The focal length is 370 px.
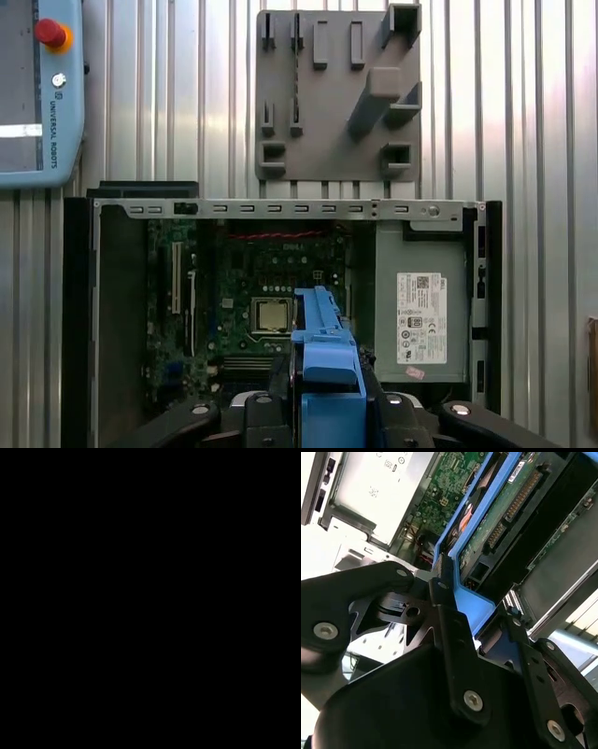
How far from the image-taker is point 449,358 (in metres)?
0.312

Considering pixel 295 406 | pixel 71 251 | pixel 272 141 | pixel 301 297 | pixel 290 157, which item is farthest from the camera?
pixel 290 157

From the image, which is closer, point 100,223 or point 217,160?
point 100,223

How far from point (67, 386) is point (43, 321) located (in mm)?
222

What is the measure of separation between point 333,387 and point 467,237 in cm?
23.1

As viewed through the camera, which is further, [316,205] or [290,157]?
[290,157]

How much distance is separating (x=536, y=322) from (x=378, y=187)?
269mm

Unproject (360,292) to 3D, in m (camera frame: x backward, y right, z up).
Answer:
(-0.400, 0.066, -0.070)

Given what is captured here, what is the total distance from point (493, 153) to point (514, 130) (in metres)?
0.041

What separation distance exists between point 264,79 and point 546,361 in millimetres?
512

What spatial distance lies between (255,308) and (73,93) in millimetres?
333

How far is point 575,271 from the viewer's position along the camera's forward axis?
18.54 inches

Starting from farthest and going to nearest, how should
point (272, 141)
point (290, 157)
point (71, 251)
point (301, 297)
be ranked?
point (290, 157) > point (272, 141) > point (71, 251) > point (301, 297)

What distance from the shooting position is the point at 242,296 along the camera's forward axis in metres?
0.453

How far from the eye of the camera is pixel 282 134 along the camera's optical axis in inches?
18.21

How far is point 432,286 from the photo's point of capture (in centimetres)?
31.4

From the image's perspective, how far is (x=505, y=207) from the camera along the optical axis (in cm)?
47.2

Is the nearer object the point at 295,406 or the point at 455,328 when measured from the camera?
the point at 295,406

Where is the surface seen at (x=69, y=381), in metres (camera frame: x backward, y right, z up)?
(-0.298, -0.187, -0.125)

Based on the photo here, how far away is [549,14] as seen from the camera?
18.74 inches

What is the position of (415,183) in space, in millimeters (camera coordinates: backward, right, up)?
(-473, 149, 58)

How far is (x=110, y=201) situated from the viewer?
0.995 ft

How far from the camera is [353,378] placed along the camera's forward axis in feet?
0.401
